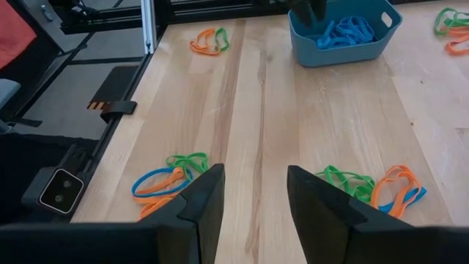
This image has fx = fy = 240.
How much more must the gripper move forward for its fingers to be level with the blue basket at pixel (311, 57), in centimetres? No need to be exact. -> The blue basket at pixel (311, 57) is 29 centimetres ahead.
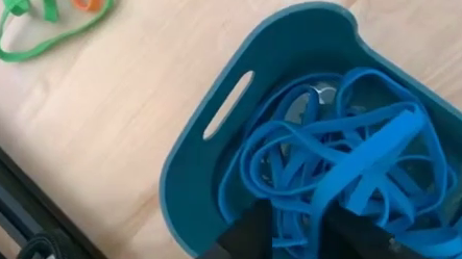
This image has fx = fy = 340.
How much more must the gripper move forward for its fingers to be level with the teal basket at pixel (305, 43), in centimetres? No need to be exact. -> The teal basket at pixel (305, 43) is 4 centimetres ahead.
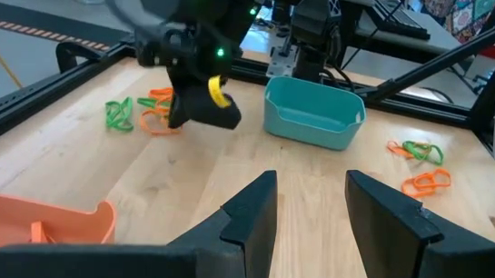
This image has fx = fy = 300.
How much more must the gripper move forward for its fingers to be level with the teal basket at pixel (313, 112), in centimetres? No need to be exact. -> The teal basket at pixel (313, 112) is 40 centimetres ahead.
